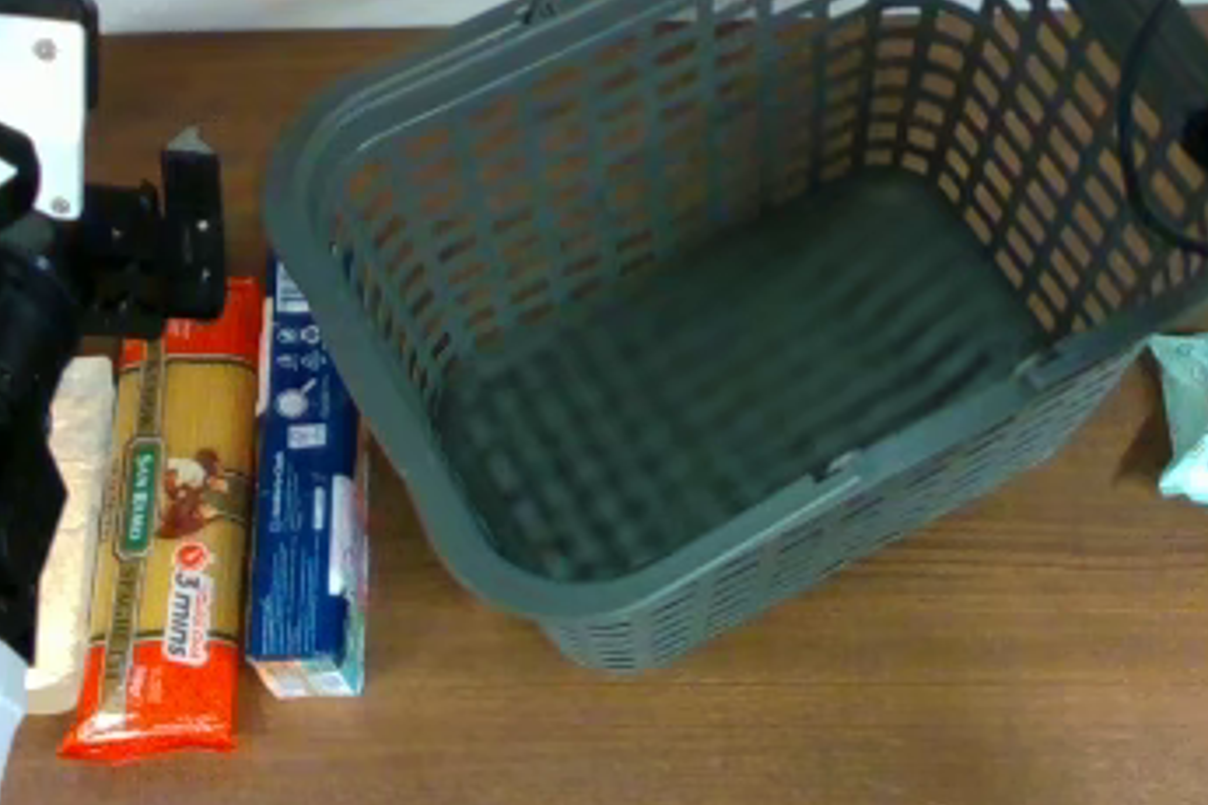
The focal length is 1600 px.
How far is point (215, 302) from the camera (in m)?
0.640
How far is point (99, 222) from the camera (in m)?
0.590
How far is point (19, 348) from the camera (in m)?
0.528
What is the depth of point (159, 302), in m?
0.618
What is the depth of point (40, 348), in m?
0.540
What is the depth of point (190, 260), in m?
0.627
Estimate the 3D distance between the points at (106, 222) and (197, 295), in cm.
5.5
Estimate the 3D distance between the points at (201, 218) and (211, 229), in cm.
0.6
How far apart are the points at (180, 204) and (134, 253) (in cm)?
3.0
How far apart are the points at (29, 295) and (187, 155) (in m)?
0.093
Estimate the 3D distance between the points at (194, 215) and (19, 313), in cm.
9.8
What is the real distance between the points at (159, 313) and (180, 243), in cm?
2.9
